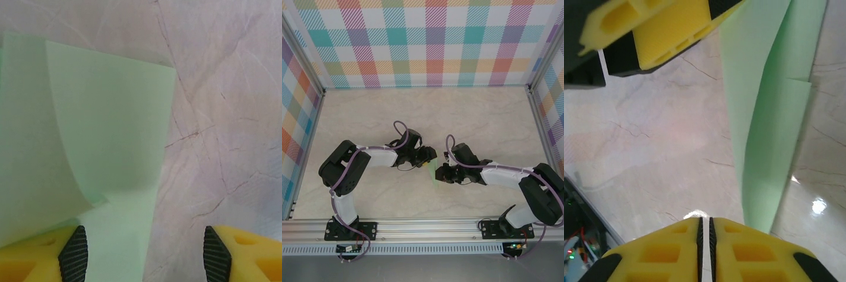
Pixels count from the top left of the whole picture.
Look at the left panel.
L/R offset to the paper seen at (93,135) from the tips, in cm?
1.5 centimetres to the left
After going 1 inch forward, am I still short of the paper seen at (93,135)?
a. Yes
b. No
b
